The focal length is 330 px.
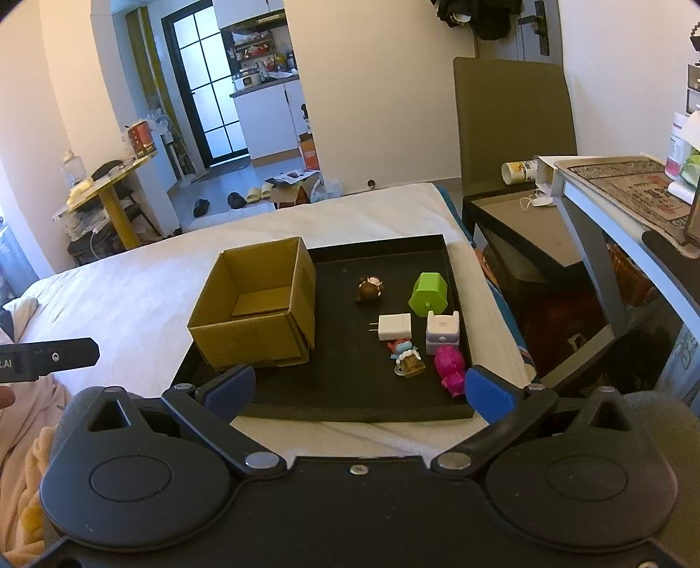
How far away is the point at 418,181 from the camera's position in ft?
5.712

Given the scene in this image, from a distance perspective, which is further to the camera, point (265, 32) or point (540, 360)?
point (265, 32)

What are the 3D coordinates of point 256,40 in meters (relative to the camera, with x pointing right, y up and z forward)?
(-0.971, 2.339, 2.289)

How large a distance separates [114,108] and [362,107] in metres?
1.456

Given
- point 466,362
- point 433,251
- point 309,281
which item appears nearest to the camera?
point 466,362

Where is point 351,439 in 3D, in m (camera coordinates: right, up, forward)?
(-0.010, -0.174, 0.351)

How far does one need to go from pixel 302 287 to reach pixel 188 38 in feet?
11.446

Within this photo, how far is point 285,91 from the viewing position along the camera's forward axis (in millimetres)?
2310

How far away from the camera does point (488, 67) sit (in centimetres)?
68.7

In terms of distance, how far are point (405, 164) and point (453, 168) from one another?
27.3cm

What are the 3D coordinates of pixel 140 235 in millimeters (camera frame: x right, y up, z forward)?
(-1331, 331, 1639)

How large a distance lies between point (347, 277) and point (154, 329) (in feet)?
1.334

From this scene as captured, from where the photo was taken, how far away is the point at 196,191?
2610 mm

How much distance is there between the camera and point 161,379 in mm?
454

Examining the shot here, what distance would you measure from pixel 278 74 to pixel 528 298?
2.714 meters

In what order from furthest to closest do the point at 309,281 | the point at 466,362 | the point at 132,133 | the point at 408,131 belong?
the point at 408,131 → the point at 132,133 → the point at 309,281 → the point at 466,362

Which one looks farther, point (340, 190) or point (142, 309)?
point (340, 190)

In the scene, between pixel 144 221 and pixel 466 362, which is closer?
pixel 466 362

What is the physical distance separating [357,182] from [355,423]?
1564 mm

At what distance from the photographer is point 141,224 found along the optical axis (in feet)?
5.434

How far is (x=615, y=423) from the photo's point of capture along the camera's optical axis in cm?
6.3

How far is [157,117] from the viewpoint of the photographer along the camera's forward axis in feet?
8.198

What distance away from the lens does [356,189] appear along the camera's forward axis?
1764 millimetres
